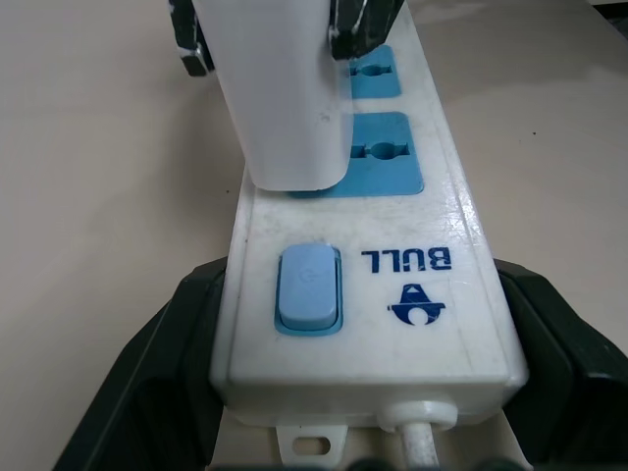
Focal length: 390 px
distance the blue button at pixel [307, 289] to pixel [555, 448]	2.0 inches
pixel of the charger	[280, 98]
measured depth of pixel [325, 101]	2.8 inches
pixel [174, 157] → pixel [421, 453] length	5.4 inches
